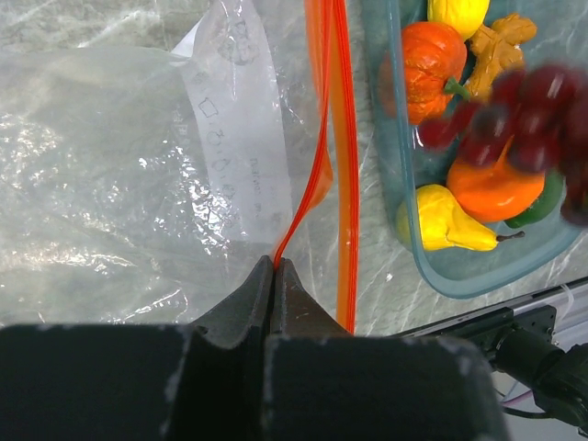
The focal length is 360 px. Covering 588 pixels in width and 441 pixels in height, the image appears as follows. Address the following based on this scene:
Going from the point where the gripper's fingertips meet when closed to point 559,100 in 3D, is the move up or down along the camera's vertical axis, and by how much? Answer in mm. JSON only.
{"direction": "up", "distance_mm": 71}

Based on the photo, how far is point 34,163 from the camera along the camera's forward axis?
24.0cm

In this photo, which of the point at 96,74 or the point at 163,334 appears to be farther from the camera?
the point at 96,74

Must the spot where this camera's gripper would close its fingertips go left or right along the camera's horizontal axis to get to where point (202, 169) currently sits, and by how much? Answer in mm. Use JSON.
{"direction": "left", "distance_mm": 65}

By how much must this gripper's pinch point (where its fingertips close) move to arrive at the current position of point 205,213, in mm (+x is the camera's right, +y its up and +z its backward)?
(-65, 25, -144)

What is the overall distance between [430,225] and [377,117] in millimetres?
112

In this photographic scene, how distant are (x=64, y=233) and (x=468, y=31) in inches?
13.94

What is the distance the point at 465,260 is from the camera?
1.374 feet

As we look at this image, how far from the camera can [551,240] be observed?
375 millimetres

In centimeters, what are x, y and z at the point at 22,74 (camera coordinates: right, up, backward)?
(-17.3, 9.5, -22.7)

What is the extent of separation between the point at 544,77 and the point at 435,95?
124mm

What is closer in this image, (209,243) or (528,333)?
(209,243)

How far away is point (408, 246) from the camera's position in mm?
368

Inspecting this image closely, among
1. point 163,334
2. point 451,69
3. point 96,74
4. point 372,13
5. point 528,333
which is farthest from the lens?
point 528,333

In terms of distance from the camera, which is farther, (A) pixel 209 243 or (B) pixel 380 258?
(B) pixel 380 258

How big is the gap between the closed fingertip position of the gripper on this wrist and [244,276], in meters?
0.177

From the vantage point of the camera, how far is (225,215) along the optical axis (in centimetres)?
30.1

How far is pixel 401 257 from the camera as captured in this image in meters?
0.387

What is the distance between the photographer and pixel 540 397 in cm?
40.4

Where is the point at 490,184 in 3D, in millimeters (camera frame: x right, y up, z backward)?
(181, 36, -328)

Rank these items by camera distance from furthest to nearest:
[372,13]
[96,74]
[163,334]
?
[372,13] → [96,74] → [163,334]

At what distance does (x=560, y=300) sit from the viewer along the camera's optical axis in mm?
525

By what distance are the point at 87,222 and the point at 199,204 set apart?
0.268 ft

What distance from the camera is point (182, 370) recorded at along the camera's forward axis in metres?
0.036

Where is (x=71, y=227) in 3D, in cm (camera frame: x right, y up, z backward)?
(-16.0, -0.3, -25.8)

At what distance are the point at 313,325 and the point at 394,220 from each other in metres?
0.302

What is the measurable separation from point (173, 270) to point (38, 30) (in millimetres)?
186
